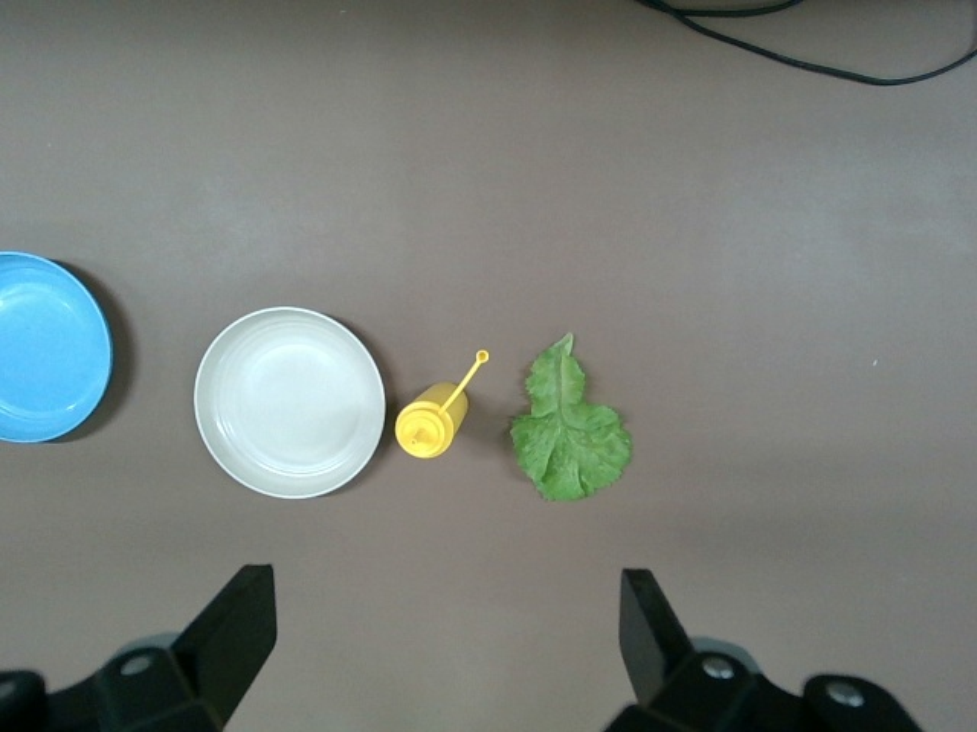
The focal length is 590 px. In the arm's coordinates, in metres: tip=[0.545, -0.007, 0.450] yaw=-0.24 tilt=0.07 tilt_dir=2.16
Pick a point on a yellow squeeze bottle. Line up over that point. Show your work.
Yellow squeeze bottle: pixel (429, 423)
Going straight down, the gripper lands at: (500, 395)
Offset right in the picture ~ -0.050 m
Offset up in the picture ~ -0.004 m
Picture right, in the arm's axes = (cos(yaw), sin(yaw)) = (cos(-0.24), sin(-0.24)) = (0.971, -0.238)
Picture up, in the arm's axes = (-sin(yaw), cos(yaw)) = (0.238, 0.971)
Move = offset right * picture right + offset up * picture up = -0.050 * (0.971, -0.238) + (-0.004) * (0.238, 0.971) = (-0.050, 0.008) m
New position = tip + move = (0.545, -0.007) + (-0.050, 0.008) = (0.495, 0.001) m
Length of the move = sqrt((-0.050)**2 + 0.008**2) = 0.051 m
Lined up already (within 0.02 m)? 0.051 >= 0.02, so no
